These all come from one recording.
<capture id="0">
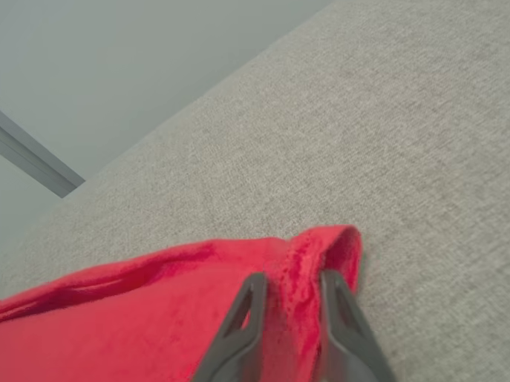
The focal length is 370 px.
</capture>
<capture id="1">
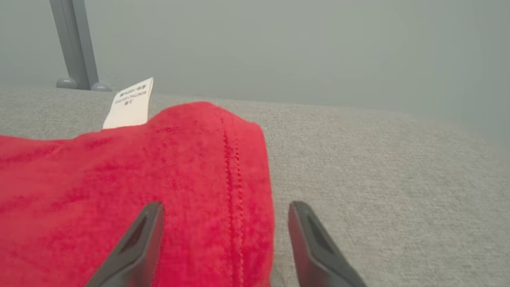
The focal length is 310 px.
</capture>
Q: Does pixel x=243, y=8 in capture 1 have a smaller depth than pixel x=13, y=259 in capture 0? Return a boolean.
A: false
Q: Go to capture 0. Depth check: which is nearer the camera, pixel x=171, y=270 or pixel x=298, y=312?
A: pixel x=298, y=312
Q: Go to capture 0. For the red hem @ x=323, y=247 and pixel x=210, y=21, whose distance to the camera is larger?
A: pixel x=210, y=21
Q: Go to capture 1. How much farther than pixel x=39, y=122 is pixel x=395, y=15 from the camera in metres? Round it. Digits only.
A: 0.31
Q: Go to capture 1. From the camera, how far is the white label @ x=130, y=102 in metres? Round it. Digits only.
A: 0.16
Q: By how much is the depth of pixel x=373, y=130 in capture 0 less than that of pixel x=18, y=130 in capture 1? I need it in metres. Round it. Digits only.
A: 0.03
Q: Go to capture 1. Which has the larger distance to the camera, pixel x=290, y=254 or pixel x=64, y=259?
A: pixel x=290, y=254
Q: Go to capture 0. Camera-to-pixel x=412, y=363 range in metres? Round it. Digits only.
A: 0.08
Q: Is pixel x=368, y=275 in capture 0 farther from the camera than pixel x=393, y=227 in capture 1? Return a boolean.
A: false
